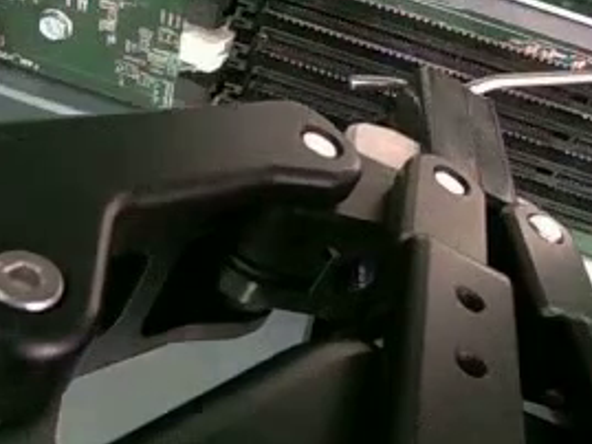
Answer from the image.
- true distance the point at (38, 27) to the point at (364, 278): 13.2 cm
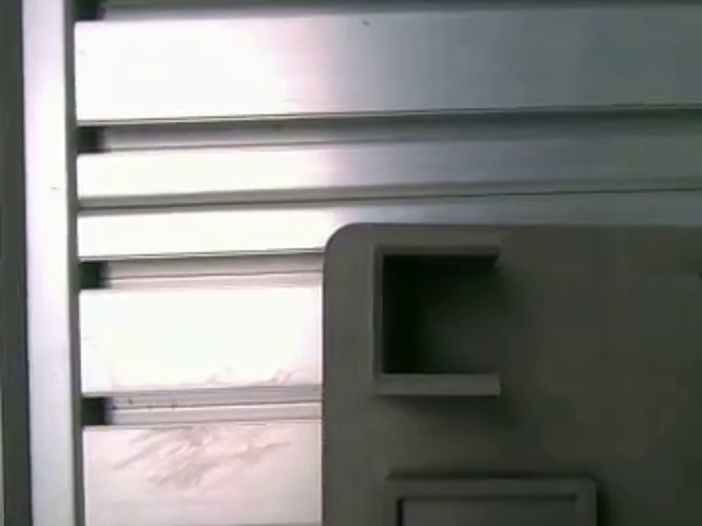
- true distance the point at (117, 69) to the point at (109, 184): 3.4 cm
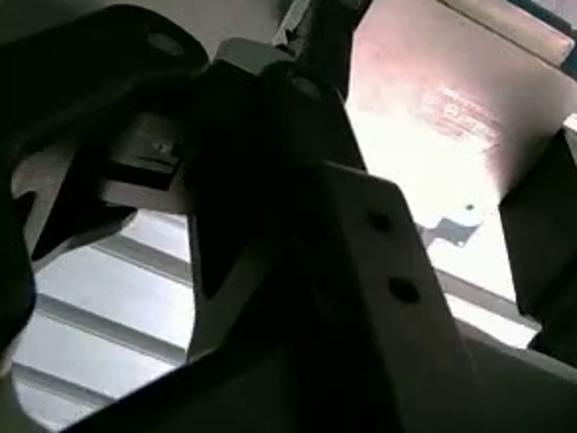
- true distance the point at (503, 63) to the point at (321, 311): 7.3 cm
